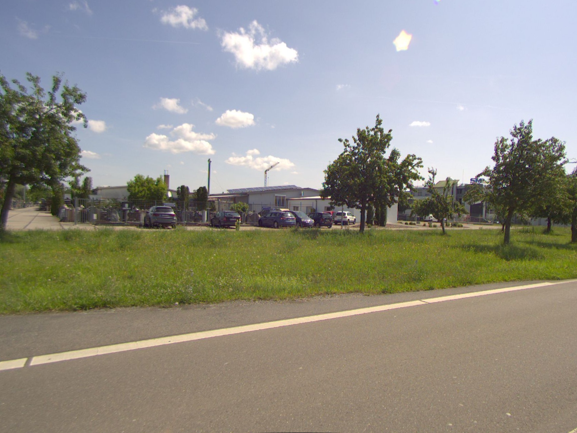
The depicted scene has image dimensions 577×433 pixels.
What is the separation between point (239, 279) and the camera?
26.0 ft

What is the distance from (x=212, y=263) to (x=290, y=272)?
2.01 metres

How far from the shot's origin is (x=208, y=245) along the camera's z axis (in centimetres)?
1217

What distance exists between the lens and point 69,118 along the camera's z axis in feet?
40.2

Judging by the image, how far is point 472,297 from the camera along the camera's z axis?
22.4ft

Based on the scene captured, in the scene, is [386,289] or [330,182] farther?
[330,182]

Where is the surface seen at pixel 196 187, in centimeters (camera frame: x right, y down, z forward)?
(-1361, -418, 5343)

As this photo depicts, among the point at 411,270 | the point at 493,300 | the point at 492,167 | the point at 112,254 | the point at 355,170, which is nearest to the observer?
the point at 493,300

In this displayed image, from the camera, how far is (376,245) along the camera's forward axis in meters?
14.4

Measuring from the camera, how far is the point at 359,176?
18.8 meters

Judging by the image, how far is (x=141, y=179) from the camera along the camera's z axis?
48652 millimetres

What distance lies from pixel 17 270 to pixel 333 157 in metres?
16.1

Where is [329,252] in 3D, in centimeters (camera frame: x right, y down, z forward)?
(134, 112, 1156)

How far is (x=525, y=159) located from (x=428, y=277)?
1172 centimetres

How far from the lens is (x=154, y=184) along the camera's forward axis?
48.5 metres

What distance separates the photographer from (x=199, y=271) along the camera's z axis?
8311 mm

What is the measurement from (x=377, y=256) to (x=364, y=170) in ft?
29.2

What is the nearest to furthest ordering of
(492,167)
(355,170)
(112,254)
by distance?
(112,254), (492,167), (355,170)

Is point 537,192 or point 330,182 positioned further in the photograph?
point 330,182

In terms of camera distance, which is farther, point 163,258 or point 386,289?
point 163,258

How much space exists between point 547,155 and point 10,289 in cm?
1902

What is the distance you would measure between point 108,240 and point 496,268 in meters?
12.6

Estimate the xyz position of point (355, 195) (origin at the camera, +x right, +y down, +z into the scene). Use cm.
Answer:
(401, -121, 2116)
